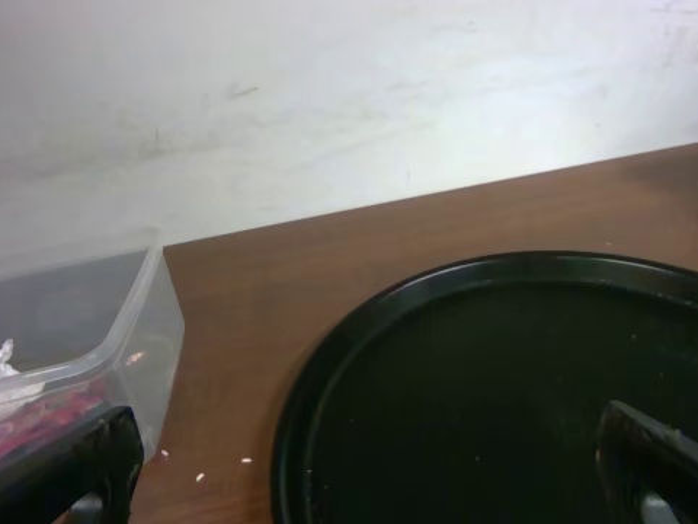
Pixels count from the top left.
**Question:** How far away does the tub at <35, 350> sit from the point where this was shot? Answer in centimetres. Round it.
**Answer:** Around 45 centimetres.

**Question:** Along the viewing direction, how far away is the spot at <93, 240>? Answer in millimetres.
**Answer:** Around 612 millimetres.

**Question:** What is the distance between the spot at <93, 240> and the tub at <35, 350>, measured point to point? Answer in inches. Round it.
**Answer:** Around 8 inches.

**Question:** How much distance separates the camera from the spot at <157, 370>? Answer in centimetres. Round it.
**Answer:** Around 35 centimetres.

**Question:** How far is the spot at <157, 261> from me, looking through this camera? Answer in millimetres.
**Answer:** Around 376 millimetres.

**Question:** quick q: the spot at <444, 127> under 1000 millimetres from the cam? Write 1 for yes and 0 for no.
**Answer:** 1

